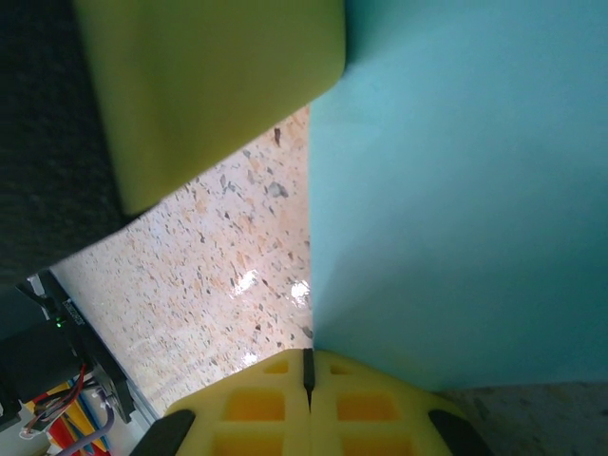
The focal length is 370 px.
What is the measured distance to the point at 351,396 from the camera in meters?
0.069

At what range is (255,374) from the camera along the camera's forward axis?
76mm

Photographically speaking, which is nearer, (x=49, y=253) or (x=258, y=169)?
(x=49, y=253)

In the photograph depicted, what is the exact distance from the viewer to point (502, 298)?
2.14 inches

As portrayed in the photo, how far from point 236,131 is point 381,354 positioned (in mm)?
57

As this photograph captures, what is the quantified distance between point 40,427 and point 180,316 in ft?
1.002

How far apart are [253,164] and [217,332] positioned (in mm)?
75

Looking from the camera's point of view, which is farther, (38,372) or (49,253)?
(38,372)

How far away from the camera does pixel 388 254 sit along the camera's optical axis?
0.218ft

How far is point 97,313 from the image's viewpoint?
298 millimetres

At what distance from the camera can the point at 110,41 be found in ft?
0.090

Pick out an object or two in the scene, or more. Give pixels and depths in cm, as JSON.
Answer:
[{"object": "paper", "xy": [456, 190], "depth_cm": 5.3}]

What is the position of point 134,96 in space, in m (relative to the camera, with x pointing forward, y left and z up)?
(0.030, 0.014, 0.011)

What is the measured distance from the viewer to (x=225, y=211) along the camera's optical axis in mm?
100

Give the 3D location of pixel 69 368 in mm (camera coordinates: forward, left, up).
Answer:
(350, 224, -130)

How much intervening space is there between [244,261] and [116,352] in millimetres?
256

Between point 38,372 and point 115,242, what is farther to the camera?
point 38,372

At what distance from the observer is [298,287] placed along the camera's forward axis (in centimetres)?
8.9
